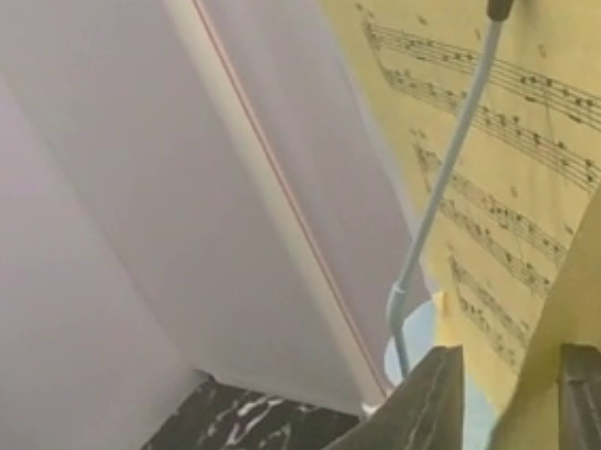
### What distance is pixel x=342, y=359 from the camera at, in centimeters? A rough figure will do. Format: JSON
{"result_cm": 90}

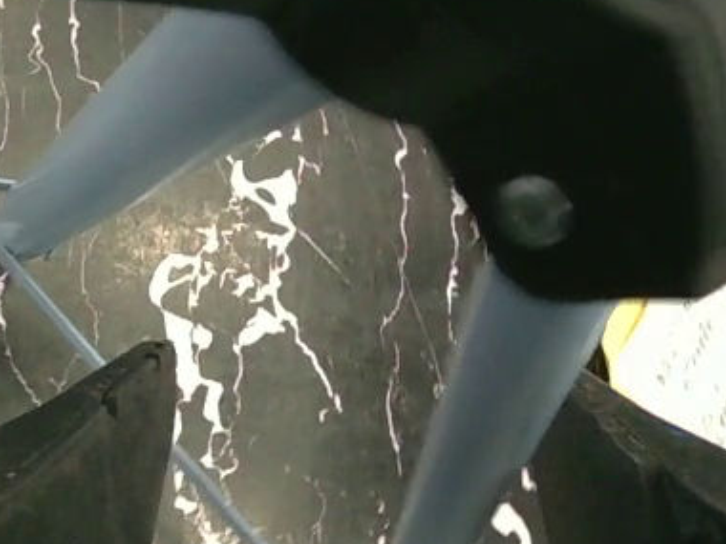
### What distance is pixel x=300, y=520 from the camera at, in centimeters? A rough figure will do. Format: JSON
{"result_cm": 31}

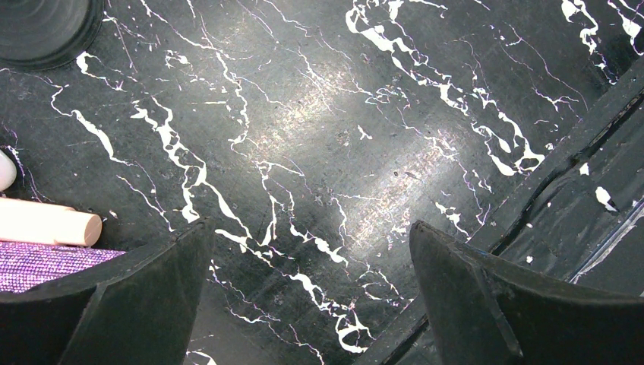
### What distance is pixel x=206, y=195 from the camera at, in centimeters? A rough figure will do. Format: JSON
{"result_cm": 27}

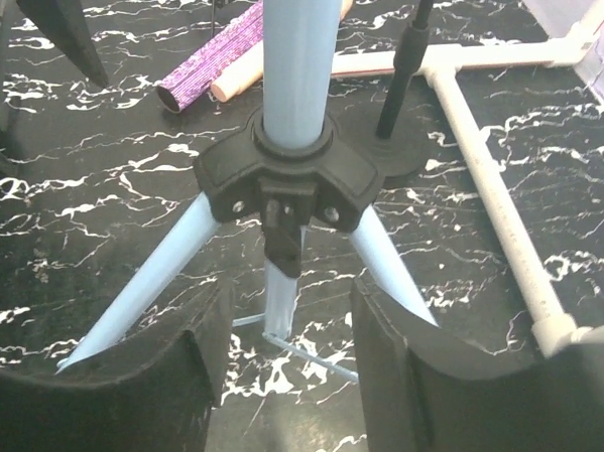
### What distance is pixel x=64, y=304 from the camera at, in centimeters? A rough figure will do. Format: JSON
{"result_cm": 37}

